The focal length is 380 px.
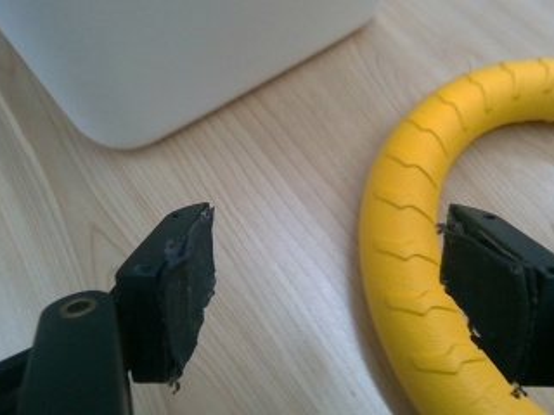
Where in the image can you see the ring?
[414,260]

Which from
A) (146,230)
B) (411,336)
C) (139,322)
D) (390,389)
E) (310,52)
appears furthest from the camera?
(310,52)

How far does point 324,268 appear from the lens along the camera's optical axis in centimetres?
21.5

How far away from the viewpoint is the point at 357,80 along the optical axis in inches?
10.74

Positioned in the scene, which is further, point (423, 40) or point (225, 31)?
point (423, 40)

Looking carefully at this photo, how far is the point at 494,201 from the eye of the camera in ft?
0.77

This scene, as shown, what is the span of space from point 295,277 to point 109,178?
129mm

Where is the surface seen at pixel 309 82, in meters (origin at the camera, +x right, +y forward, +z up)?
(0.023, 0.271, 0.091)

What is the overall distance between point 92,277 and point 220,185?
8.8 cm

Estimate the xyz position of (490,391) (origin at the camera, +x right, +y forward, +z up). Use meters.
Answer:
(0.088, 0.150, -0.076)

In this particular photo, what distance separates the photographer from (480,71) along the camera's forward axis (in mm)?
224

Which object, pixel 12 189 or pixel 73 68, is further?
pixel 12 189

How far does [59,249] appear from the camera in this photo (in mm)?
218

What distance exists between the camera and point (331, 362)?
194 millimetres

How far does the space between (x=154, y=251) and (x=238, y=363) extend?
137mm

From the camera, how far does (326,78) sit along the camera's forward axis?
273 millimetres

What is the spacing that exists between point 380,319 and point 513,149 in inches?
6.50

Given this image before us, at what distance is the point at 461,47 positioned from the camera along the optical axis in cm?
28.9
